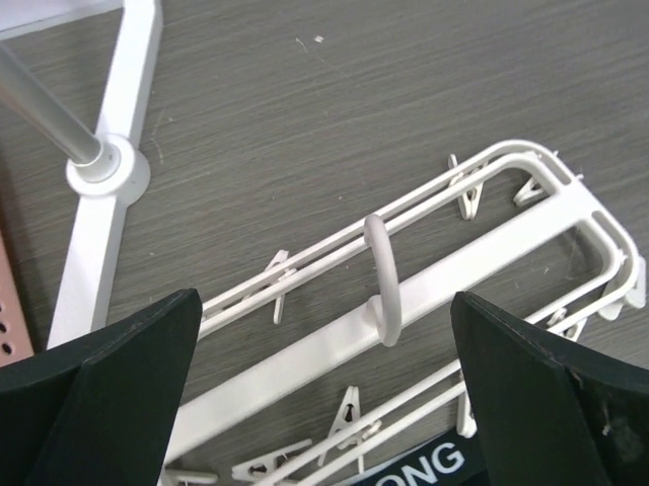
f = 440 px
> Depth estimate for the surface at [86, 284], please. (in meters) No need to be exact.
Around 0.32 m
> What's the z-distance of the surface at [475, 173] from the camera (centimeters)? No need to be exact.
Around 32 cm
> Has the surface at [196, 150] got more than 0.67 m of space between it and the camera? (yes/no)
No
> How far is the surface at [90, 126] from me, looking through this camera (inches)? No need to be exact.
Around 15 in
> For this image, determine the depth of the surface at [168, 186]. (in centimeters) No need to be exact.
Around 36 cm
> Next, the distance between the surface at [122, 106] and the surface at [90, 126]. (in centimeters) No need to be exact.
Around 4 cm
